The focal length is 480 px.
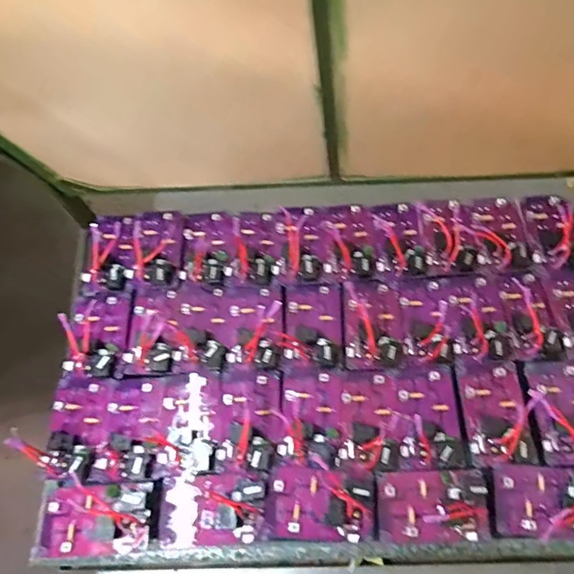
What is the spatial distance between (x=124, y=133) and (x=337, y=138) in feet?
0.97

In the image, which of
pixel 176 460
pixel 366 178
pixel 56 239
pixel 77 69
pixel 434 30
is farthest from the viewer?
pixel 56 239

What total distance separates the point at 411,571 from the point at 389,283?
48.1 centimetres

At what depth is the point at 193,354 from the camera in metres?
0.72

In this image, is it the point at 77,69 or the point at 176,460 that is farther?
the point at 176,460

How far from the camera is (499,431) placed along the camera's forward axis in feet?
2.06

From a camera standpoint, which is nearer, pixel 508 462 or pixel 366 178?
pixel 508 462

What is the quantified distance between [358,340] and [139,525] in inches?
14.80

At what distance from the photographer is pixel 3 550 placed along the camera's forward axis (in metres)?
0.88

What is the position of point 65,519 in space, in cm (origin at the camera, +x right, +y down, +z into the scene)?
(-28.1, 29.7, 64.0)

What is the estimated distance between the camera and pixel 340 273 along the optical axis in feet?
2.45

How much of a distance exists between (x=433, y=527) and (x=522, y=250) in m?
0.42

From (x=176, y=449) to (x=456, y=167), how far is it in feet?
1.83

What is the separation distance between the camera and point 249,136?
0.67 meters

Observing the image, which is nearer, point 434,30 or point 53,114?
point 434,30

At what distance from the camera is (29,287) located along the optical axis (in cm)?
121.8

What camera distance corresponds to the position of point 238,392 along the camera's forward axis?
696 millimetres

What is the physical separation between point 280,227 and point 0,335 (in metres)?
0.78

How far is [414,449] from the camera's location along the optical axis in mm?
638

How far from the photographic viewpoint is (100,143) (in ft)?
2.28

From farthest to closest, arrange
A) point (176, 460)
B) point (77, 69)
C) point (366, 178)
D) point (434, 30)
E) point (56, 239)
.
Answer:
point (56, 239)
point (366, 178)
point (176, 460)
point (77, 69)
point (434, 30)

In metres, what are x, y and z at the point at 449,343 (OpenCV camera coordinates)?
(0.237, 0.082, 0.685)

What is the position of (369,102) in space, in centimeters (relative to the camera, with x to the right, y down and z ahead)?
(9.7, -21.3, 55.5)
